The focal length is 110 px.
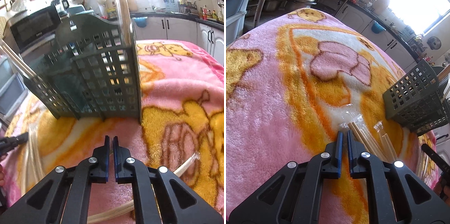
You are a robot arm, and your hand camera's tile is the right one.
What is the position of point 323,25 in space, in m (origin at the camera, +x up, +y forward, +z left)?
(0.274, 0.254, 0.049)

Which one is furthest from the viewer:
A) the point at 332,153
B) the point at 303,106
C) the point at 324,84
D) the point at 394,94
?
the point at 394,94

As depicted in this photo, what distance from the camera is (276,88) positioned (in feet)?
0.34

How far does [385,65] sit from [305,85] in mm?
338

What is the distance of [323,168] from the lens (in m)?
0.07

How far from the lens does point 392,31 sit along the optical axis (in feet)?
3.07

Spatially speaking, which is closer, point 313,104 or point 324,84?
point 313,104

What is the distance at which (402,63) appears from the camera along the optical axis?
3.923 feet

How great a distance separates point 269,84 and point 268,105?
27mm

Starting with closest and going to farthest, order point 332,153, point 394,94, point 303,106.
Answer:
point 332,153
point 303,106
point 394,94

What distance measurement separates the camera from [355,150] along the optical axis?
0.283 ft

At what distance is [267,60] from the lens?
0.353 ft

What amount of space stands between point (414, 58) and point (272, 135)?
169.0 cm

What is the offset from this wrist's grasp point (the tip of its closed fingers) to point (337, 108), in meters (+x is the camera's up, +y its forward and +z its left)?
(0.036, 0.002, 0.005)

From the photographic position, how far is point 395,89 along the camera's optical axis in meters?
0.18

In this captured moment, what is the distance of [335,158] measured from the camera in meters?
0.08

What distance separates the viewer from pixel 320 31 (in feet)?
0.72

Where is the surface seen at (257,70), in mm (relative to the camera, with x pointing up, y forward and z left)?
(49, 96, 99)

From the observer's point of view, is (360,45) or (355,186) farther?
(360,45)

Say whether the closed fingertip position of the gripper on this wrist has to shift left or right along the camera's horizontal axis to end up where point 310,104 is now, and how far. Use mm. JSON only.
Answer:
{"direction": "left", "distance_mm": 36}

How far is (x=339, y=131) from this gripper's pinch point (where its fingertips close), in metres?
0.02

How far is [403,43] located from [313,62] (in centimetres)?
148.8

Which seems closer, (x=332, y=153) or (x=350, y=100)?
(x=332, y=153)

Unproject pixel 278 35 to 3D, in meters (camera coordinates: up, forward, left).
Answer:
(0.143, 0.139, 0.114)

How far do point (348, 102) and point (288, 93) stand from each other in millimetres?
80

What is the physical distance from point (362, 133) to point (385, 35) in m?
1.45

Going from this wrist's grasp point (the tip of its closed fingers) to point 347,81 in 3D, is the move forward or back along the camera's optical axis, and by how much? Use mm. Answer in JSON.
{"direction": "forward", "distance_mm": 34}
